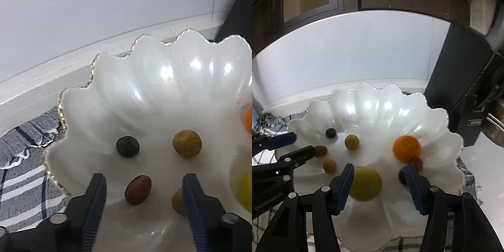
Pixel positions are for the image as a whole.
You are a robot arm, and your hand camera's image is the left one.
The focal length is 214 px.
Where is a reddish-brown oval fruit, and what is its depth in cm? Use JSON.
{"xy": [138, 190], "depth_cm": 16.4}
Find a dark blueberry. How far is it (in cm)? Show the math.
Position in the image: (128, 146)
Edges: (115, 146), (140, 146)
Apparent size = 140 - 115 = 25 px
Physical size ~ 2.3 cm
Distance = focal length * physical size / apparent size = 214 * 2.3 / 25 = 19.7 cm
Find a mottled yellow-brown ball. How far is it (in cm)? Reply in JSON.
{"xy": [187, 143], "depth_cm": 19.1}
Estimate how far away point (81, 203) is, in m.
0.089
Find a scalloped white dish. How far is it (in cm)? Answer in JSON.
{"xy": [181, 69], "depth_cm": 25.2}
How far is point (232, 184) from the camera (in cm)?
18.1
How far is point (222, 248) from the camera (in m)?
0.069
